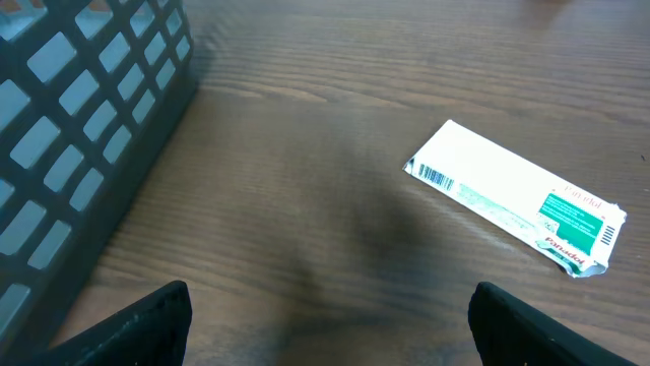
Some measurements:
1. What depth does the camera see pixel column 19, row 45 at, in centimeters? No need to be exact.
approximately 14 cm
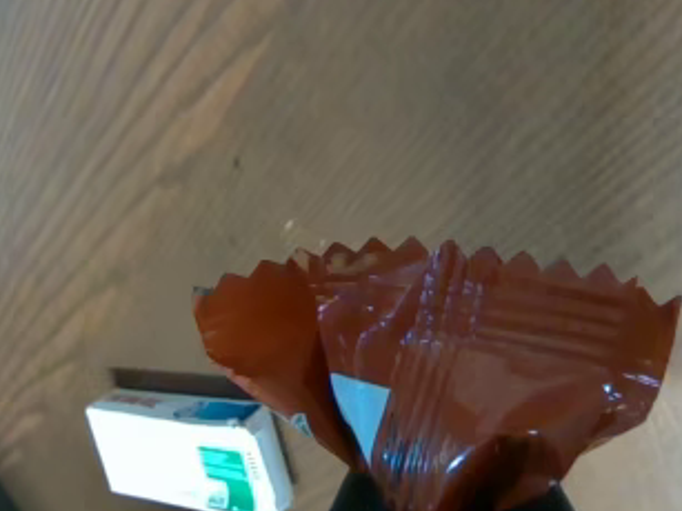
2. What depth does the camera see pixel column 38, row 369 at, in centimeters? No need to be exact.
approximately 48 cm
